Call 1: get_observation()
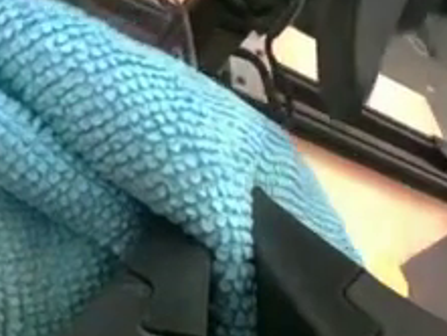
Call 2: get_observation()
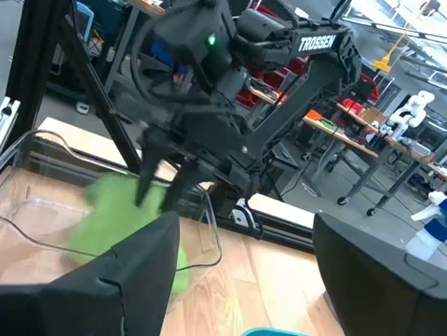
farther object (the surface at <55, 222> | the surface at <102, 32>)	the surface at <102, 32>
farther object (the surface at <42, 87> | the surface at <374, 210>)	the surface at <374, 210>
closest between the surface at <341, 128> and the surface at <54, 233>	the surface at <54, 233>
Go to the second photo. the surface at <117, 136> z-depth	45 cm
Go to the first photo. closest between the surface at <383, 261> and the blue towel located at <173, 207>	the blue towel located at <173, 207>
